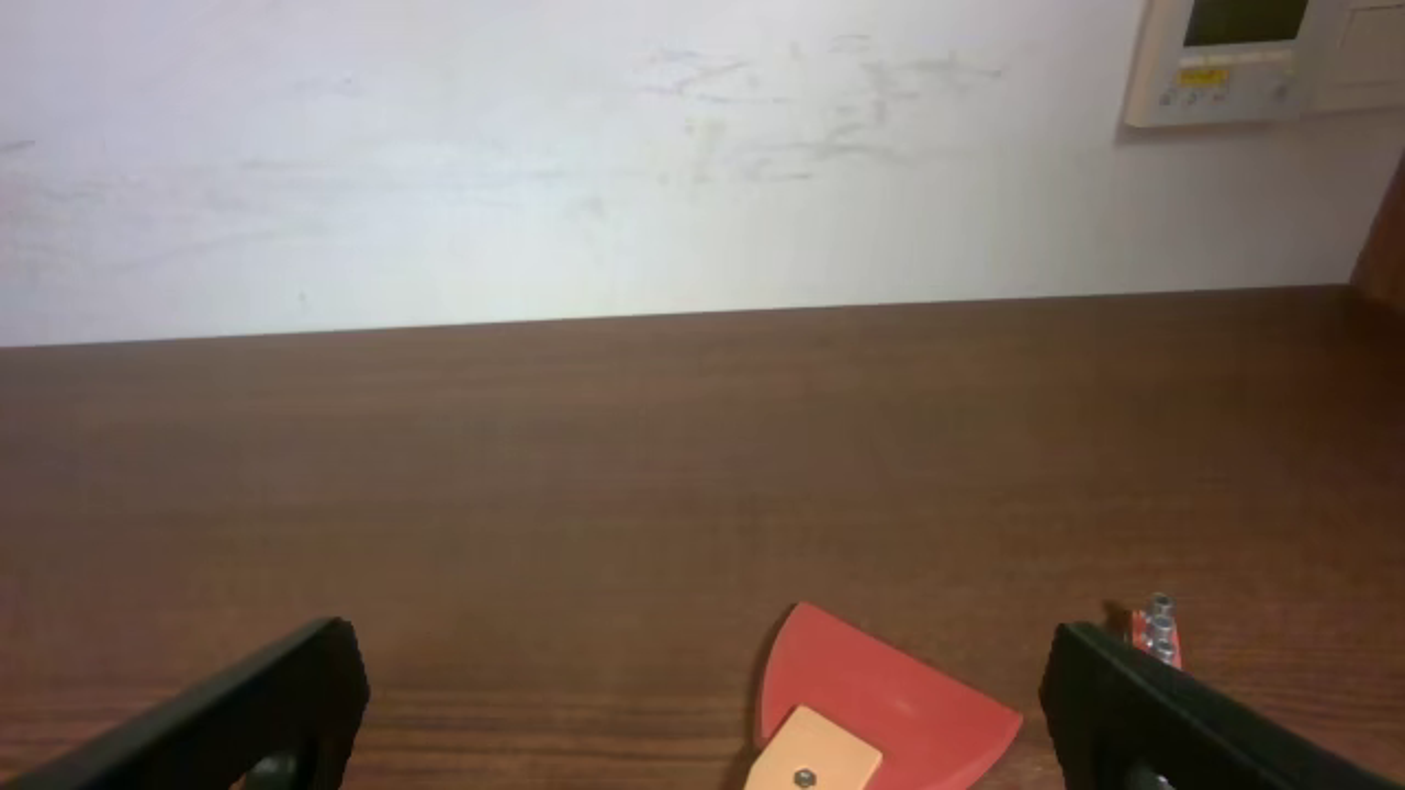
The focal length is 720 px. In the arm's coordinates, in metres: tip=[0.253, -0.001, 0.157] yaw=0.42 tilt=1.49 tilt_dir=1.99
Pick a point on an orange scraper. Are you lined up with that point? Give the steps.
Orange scraper: pixel (870, 725)
Spot straight below the gripper: below the picture
Offset right in the picture ≈ 0.055 m
Offset up in the picture ≈ 0.101 m
Picture right, in the arm's axes = (cos(yaw), sin(yaw)) = (cos(0.42), sin(0.42)) = (0.913, 0.408)
Picture up, in the arm's axes = (-sin(yaw), cos(yaw)) = (-0.408, 0.913)
Move = offset right · picture right + offset up · picture up = 0.055 · (0.913, 0.408) + 0.101 · (-0.408, 0.913) = (0.009, 0.115) m
Target = tip + move = (0.253, -0.001) + (0.009, 0.115) = (0.262, 0.114) m
Distance to move = √(0.009² + 0.115²) = 0.115 m
Lined up (within 0.02 m)? 0.115 ≥ 0.02, so no
